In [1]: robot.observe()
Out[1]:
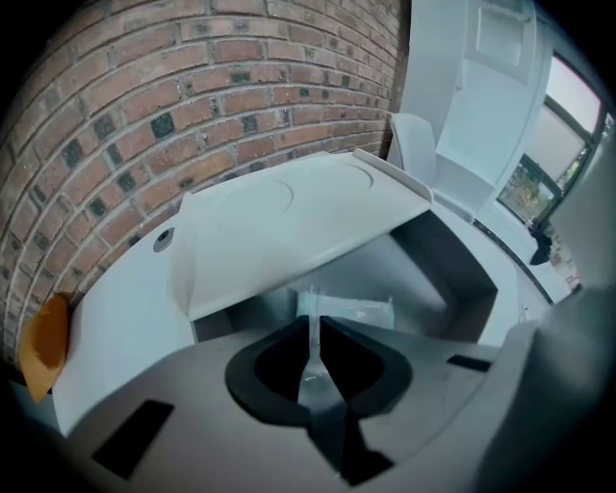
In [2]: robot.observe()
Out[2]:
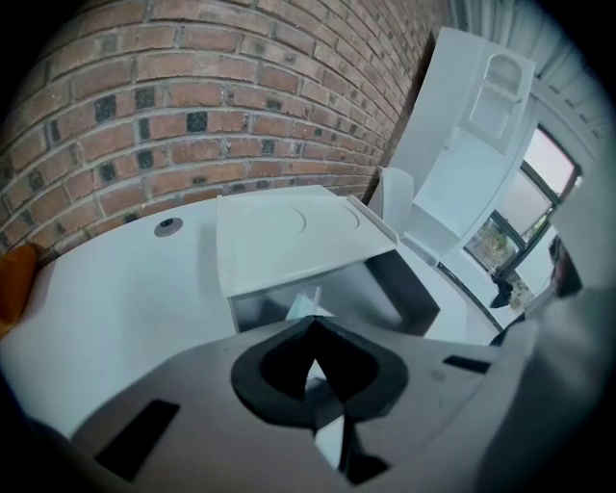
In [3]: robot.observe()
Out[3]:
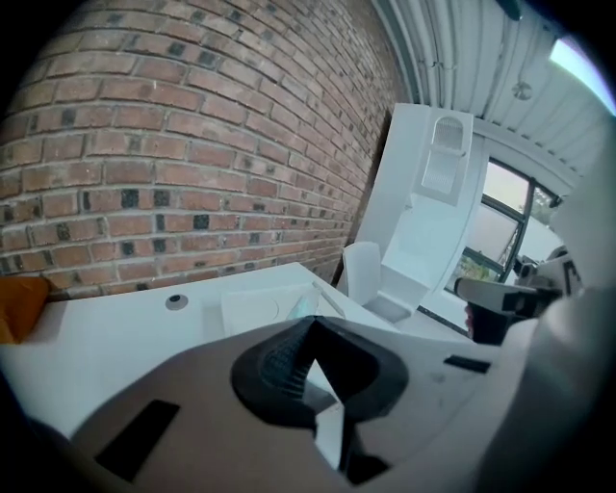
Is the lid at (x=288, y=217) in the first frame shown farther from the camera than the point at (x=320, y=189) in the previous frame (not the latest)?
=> no
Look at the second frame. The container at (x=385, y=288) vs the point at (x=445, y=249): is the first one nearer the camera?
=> yes
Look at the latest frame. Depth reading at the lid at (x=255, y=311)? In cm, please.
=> 25.9 cm
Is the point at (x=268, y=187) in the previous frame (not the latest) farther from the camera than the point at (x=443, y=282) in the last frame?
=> no
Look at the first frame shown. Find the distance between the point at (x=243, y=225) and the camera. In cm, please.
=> 11.1 cm
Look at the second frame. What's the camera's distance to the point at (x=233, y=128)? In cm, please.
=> 25.1 cm
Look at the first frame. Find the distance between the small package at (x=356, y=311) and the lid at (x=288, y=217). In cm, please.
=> 10.8 cm
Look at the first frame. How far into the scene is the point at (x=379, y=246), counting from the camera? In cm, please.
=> 17.3 cm
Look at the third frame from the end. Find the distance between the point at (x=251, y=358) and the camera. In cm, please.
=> 5.2 cm
